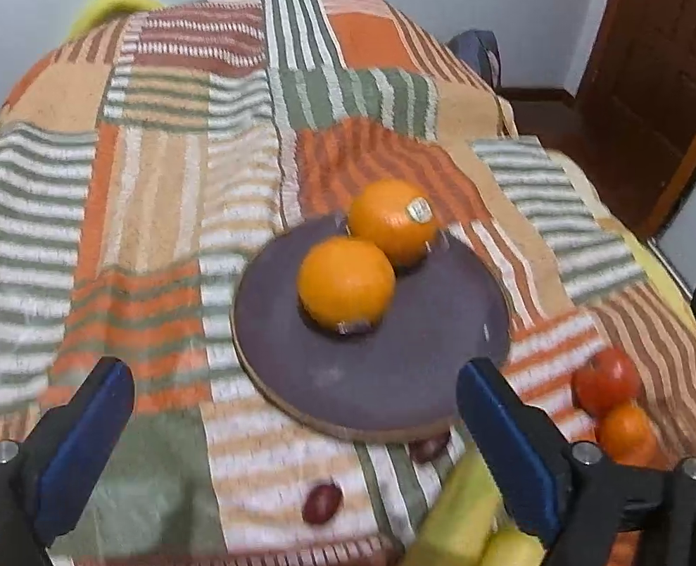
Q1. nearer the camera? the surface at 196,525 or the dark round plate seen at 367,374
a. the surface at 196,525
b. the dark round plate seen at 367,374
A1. a

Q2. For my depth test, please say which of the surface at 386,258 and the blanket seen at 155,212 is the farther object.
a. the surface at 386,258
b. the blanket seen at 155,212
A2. b

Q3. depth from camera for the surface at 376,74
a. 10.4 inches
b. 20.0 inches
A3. b

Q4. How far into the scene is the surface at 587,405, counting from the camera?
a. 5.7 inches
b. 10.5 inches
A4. b

